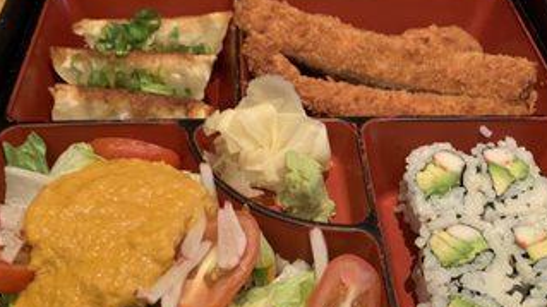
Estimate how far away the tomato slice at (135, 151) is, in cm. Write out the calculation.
Opposite edges: (90, 144), (178, 155)
Physical size ≈ 3.9 cm
Size in pixels = √((178 - 90)² + (155 - 144)²) = 89 px
Focal length ≈ 690 px
Depth = focal length × physical size / size in pixels = 690 × 3.9 / 89 = 30.2 cm
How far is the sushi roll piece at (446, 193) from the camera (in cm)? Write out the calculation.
Opposite edges: (420, 146), (420, 232)
Physical size ≈ 4.0 cm
Size in pixels = 232 - 146 = 86 px
Depth = focal length × physical size / size in pixels = 690 × 4.0 / 86 = 32.1 cm
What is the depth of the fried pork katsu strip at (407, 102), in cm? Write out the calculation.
Opposite edges: (241, 52), (530, 113)
Physical size ≈ 15.4 cm
Size in pixels = √((530 - 241)² + (113 - 52)²) = 295 px
Depth = focal length × physical size / size in pixels = 690 × 15.4 / 295 = 36.0 cm
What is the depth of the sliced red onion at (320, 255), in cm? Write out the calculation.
Opposite edges: (315, 227), (321, 276)
Physical size ≈ 2.0 cm
Size in pixels = √((321 - 315)² + (276 - 227)²) = 49 px
Depth = focal length × physical size / size in pixels = 690 × 2.0 / 49 = 28.2 cm
